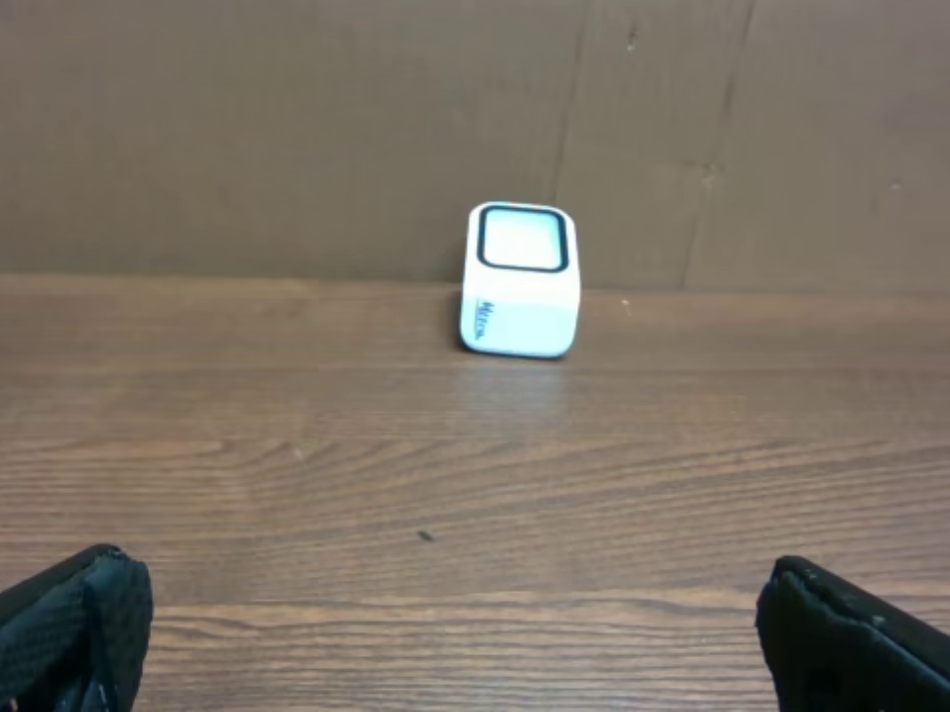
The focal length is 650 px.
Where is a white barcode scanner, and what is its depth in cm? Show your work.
Pixel: (521, 277)
Endpoints: (466, 274), (578, 285)
Size in the image = sqrt((578 - 466)^2 + (285 - 274)^2) = 113 px
Real size: about 8.6 cm
Depth = focal length * real size / size in the image = 650 * 8.6 / 113 = 49.5 cm
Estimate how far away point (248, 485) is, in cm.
36.2
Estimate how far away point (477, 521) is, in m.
0.351
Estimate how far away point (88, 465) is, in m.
0.366
